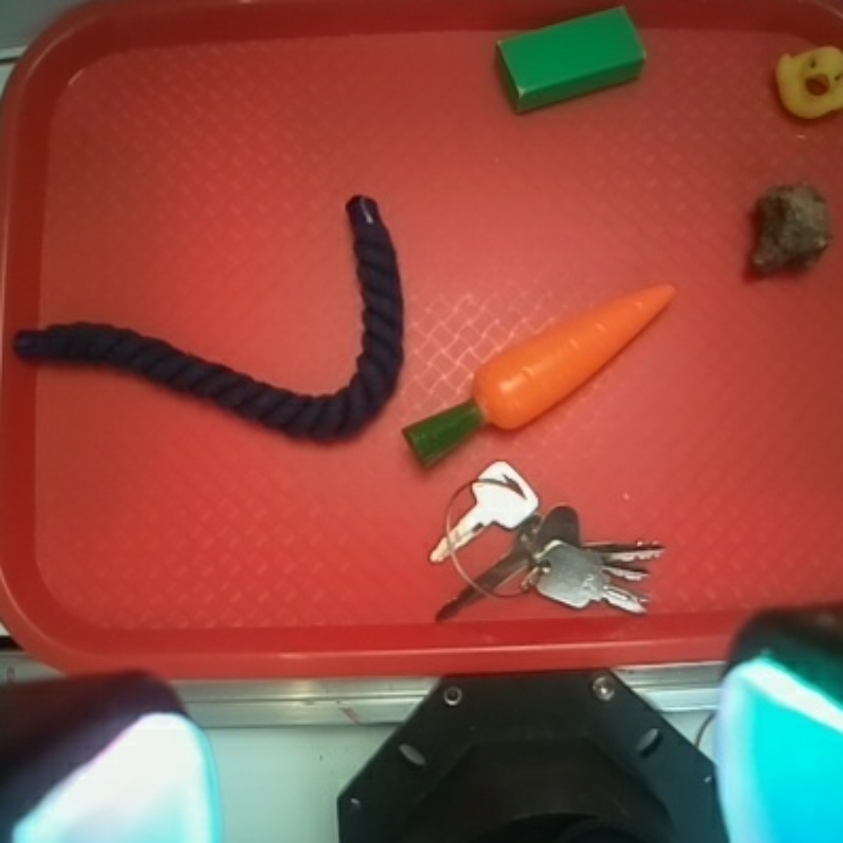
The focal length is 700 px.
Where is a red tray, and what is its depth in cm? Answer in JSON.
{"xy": [64, 138], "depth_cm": 31.2}
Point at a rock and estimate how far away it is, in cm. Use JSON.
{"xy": [795, 229], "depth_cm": 28.6}
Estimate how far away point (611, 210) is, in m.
0.31
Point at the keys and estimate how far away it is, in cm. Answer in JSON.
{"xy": [547, 558], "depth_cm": 28.7}
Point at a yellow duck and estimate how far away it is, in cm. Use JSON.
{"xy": [812, 85], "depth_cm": 29.7}
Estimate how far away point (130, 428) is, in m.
0.30
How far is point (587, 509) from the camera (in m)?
0.29
